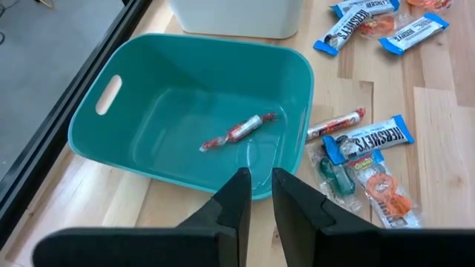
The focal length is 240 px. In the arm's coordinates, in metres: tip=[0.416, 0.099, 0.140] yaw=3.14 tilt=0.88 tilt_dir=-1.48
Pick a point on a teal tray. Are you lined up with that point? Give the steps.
Teal tray: pixel (202, 81)
Going straight down, the gripper lands at: (267, 228)
Error right in the image ≈ -0.068 m
Error up in the image ≈ 0.165 m
Image right, in the arm's axes = (cos(yaw), sin(yaw)) = (cos(3.14), sin(3.14)) = (-1.000, 0.002)
Image up, in the arm's axes = (-sin(yaw), cos(yaw)) = (-0.002, -1.000)
Move = error right × image right + error up × image up = -0.068 × (-1.000, 0.002) + 0.165 × (-0.002, -1.000) = (0.068, -0.165) m
Target = tip + move = (0.416, 0.099) + (0.068, -0.165) = (0.484, -0.066) m
Distance to move = √(0.068² + (-0.165)²) = 0.178 m
Lined up (within 0.02 m)? 0.178 ≥ 0.02, so no
